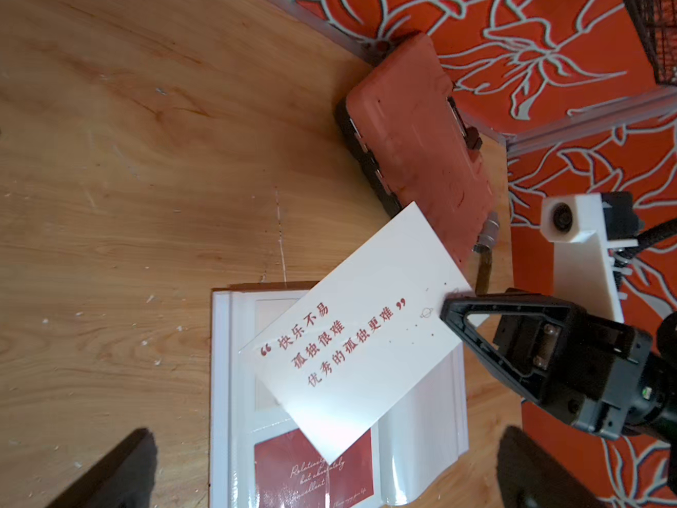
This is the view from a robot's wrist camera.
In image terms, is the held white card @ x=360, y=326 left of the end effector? No.
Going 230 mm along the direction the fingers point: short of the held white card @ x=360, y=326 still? No.
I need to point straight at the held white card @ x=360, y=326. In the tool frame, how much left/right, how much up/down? 23 mm to the right / 56 mm down.
